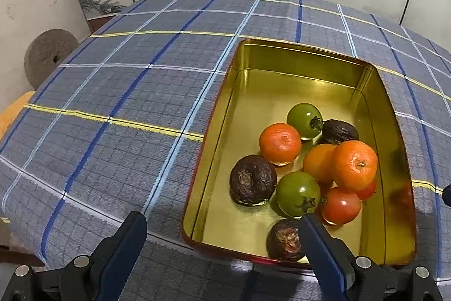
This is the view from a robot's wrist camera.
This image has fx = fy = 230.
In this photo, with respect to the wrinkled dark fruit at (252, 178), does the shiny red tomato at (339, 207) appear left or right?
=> right
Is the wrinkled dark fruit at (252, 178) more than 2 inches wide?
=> no
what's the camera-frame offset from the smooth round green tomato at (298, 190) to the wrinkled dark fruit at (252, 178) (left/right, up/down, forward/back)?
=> 1.3 inches to the left, then 0.3 inches up, then 0.6 inches forward
